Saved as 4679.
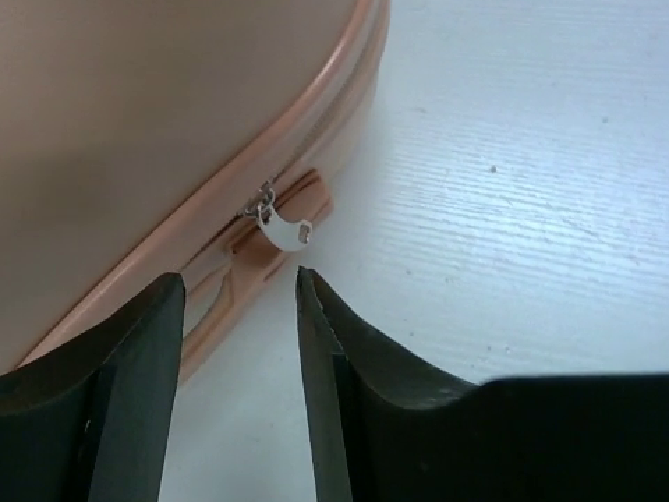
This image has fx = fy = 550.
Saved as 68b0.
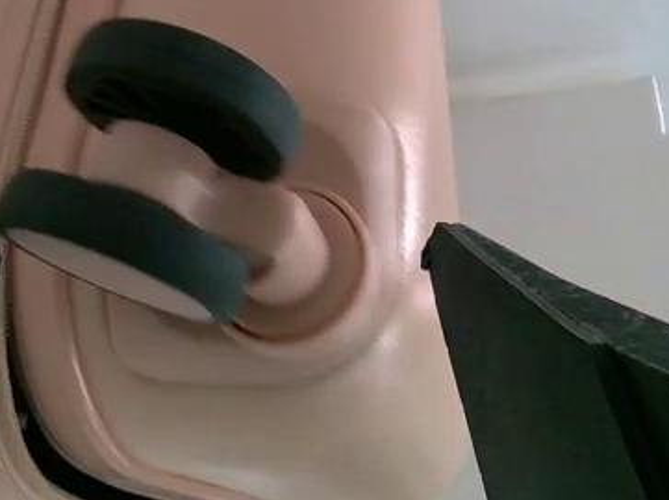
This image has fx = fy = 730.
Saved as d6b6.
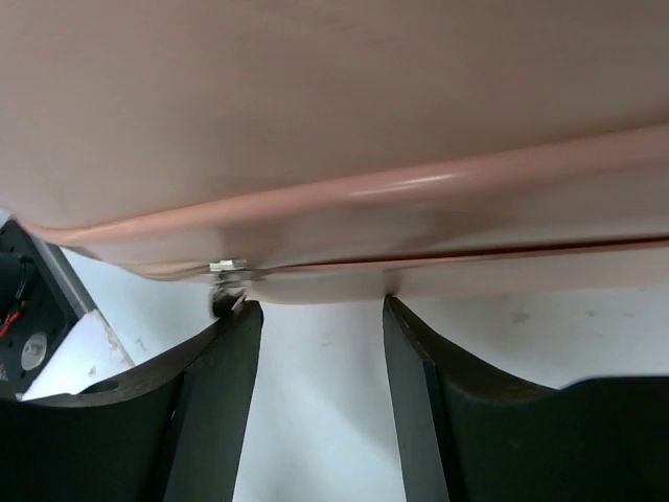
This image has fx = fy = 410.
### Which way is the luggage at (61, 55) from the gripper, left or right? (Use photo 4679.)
left

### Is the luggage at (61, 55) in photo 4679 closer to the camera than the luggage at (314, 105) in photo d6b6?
nope

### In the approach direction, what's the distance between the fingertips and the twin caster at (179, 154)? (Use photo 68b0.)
0.023 m

